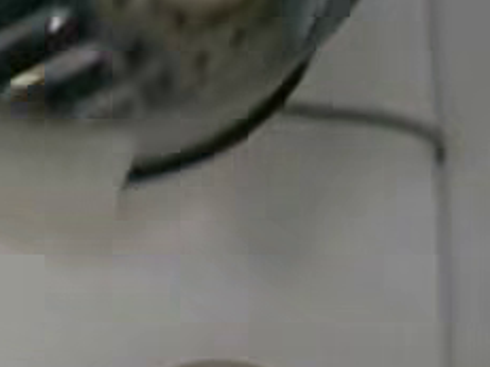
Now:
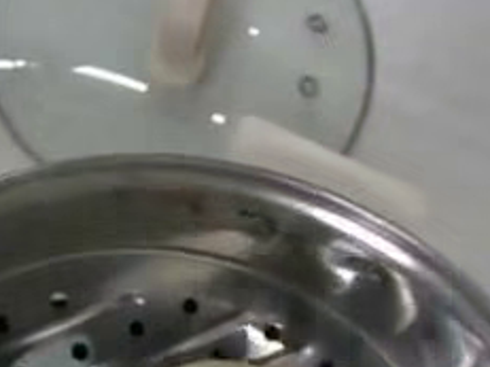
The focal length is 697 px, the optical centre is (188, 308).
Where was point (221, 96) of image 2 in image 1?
out of view
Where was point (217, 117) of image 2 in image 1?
out of view
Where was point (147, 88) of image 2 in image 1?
out of view
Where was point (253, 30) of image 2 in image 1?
out of view
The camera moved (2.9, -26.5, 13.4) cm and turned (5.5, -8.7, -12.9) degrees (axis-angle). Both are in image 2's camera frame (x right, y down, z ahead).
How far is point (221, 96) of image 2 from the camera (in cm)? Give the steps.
Same point in image 1: out of view, so can't triangulate
Estimated depth ≈ 47.8 cm
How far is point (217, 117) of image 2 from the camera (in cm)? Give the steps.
Same point in image 1: out of view, so can't triangulate
Estimated depth ≈ 47.4 cm
